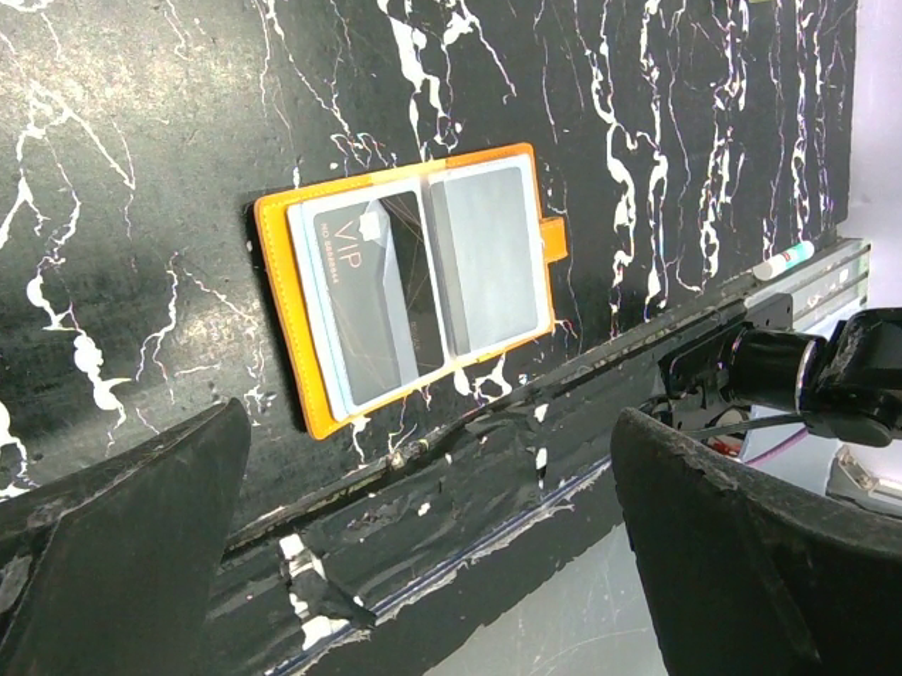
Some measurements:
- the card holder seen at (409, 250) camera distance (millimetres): 276
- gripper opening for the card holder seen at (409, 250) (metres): 0.101
